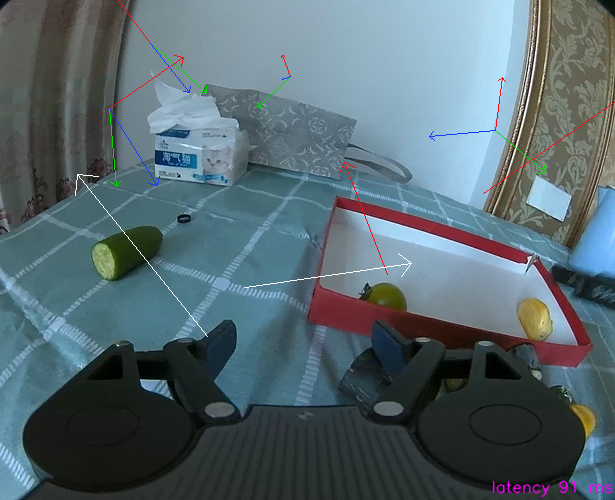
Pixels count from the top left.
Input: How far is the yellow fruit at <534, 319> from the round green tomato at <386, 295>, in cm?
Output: 19.2 centimetres
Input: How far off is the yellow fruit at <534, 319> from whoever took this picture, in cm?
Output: 22.9 centimetres
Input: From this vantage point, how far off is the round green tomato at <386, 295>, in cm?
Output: 20.3 centimetres
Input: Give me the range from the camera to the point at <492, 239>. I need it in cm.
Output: 45.8 centimetres
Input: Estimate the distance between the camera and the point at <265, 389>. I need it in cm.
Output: 15.7 centimetres
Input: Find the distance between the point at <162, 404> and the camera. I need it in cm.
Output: 5.7 centimetres
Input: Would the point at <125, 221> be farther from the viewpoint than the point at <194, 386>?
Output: Yes
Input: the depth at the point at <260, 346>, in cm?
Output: 18.6 centimetres
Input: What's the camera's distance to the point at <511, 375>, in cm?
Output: 6.8 centimetres
